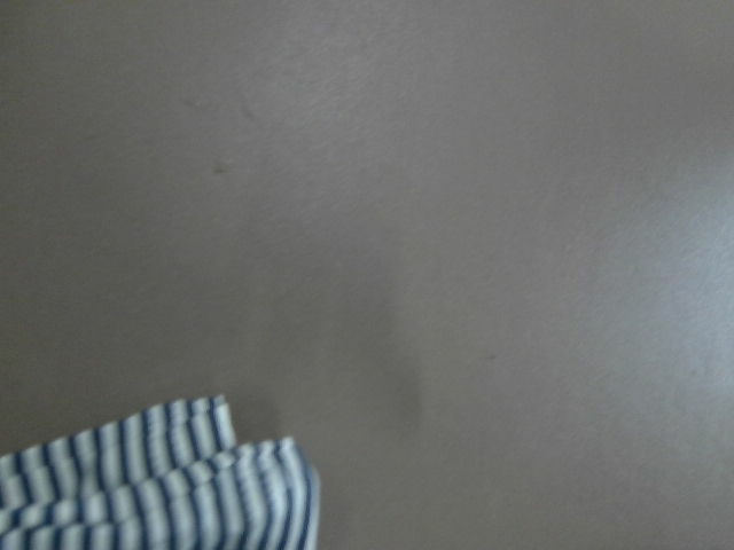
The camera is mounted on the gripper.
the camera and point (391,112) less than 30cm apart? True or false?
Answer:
True
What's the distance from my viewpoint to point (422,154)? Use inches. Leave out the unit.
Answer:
8.2
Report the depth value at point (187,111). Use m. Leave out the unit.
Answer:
0.169
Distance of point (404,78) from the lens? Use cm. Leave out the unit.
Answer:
20.9
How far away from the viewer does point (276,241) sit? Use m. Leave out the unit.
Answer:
0.178
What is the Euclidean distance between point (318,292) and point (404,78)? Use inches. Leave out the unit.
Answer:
3.6
